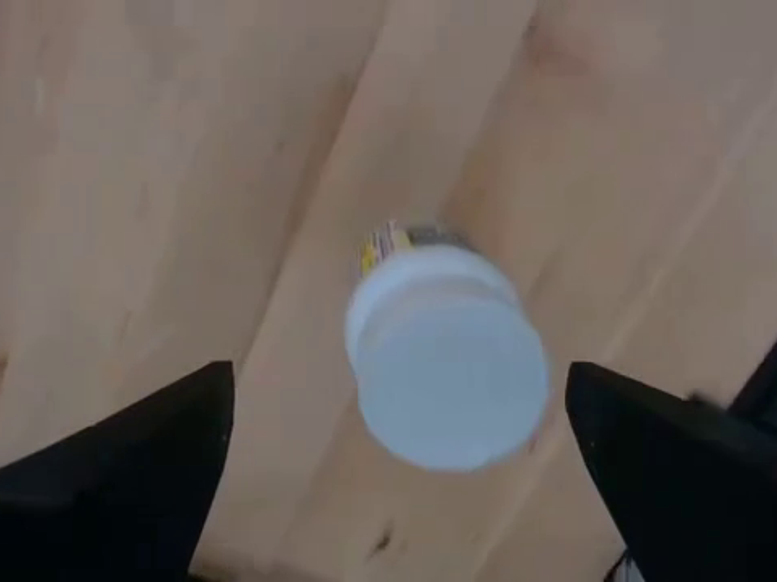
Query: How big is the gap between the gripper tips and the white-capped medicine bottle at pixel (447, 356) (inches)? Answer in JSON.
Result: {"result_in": 0.5}
